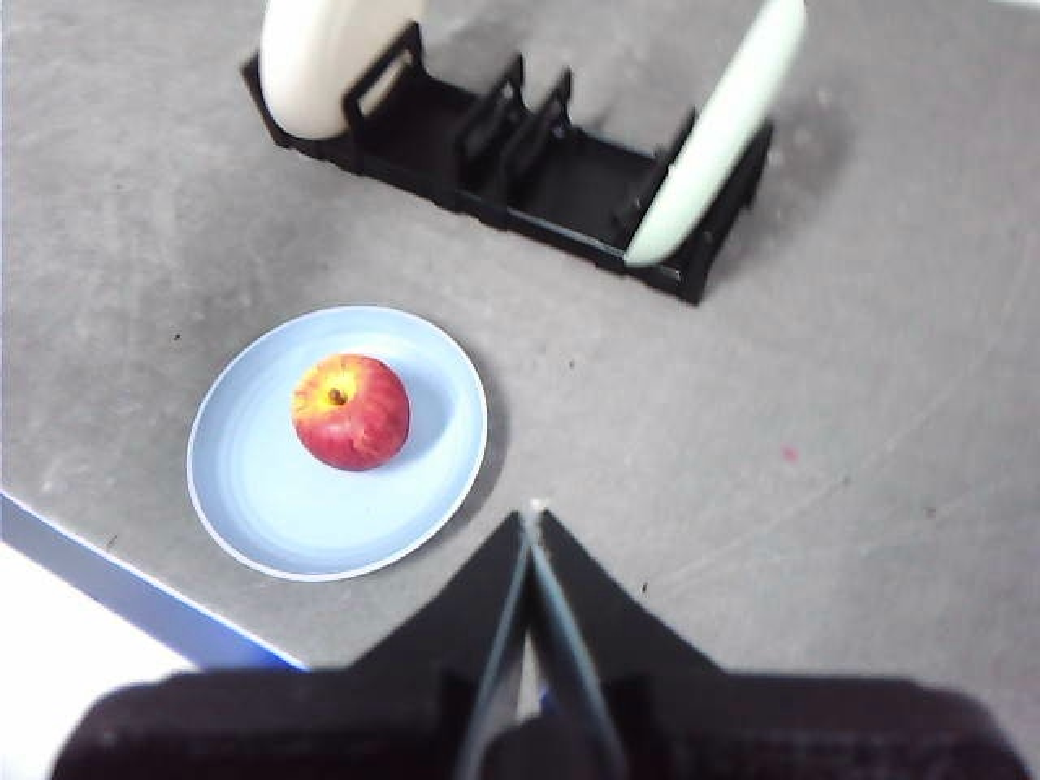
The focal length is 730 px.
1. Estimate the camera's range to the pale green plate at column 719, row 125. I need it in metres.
0.387
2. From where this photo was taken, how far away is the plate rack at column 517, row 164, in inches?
22.1
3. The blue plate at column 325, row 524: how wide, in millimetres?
200
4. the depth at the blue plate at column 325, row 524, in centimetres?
47.5
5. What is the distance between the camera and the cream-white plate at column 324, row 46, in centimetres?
50.3
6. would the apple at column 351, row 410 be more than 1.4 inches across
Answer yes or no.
Yes
